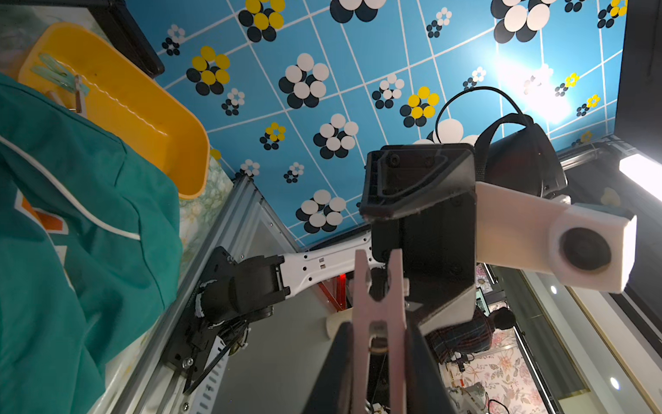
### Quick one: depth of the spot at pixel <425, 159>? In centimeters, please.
The estimated depth of the spot at pixel <425, 159> from the camera is 16.2 centimeters.

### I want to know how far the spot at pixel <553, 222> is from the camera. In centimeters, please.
From the viewpoint of this photo, the spot at pixel <553, 222> is 14.0 centimeters away.

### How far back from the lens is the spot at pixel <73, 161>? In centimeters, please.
The spot at pixel <73, 161> appears at a camera distance of 25.1 centimeters.

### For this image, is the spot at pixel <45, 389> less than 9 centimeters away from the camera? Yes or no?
no

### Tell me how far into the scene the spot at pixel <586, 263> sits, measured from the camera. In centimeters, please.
Along the camera's viewing axis, the spot at pixel <586, 263> is 13.1 centimeters out.

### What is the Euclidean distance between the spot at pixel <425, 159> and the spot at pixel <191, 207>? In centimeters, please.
The vector from the spot at pixel <425, 159> to the spot at pixel <191, 207> has a length of 52.9 centimeters.

